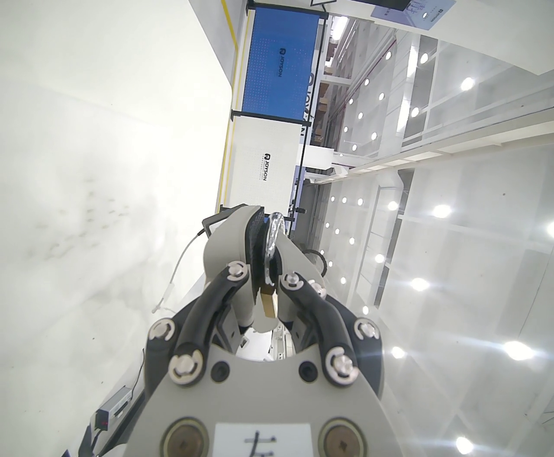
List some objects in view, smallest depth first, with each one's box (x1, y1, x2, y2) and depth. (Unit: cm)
blue partition panel: [242, 8, 319, 120], 247.1 cm
white partition panel: [227, 116, 301, 215], 283.7 cm
ceiling light: [461, 77, 475, 91], 354.8 cm
ceiling light: [432, 204, 451, 219], 422.7 cm
ceiling light: [411, 278, 430, 292], 443.0 cm
ceiling light: [391, 347, 406, 359], 454.8 cm

